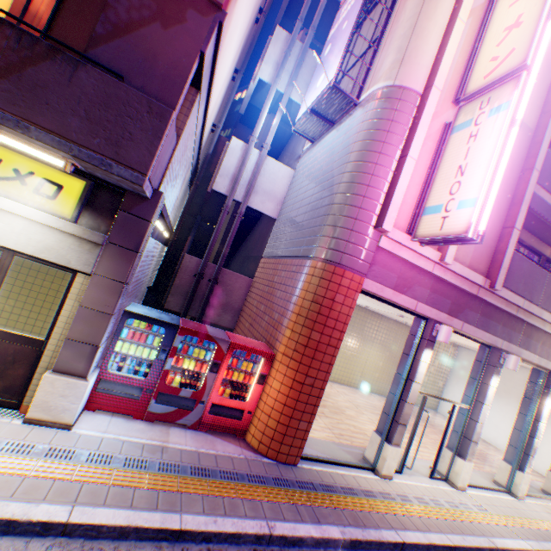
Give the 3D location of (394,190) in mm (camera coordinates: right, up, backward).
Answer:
(2654, 1888, -6133)

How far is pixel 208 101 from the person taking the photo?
652 cm

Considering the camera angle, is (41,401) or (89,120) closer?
(89,120)

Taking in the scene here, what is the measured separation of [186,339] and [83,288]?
7.36 feet

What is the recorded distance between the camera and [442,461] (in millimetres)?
8430

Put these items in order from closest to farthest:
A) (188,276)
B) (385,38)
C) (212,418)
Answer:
(212,418) → (385,38) → (188,276)

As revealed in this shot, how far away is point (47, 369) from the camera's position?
15.3 ft

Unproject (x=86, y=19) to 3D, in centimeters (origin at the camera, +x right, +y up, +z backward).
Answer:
(-327, 443, -477)

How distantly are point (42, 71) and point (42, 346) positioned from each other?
4.13 m

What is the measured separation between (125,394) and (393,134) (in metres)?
8.13

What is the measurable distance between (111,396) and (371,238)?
6.40 metres

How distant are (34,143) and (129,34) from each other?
6.79 feet

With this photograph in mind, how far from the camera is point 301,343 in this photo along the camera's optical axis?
6.20 m

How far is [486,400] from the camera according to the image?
8.12 m

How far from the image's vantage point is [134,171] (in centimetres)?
400

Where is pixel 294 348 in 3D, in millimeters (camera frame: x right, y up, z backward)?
(439, -1647, -6238)

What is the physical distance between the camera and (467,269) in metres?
7.20

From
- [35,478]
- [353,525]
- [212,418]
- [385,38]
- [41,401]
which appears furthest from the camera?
[385,38]

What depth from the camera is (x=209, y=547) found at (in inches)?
150

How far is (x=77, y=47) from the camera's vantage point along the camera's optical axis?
4.76 metres

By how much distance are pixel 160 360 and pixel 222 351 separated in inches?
49.8

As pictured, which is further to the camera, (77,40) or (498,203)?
(498,203)

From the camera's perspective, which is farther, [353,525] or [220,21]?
[353,525]
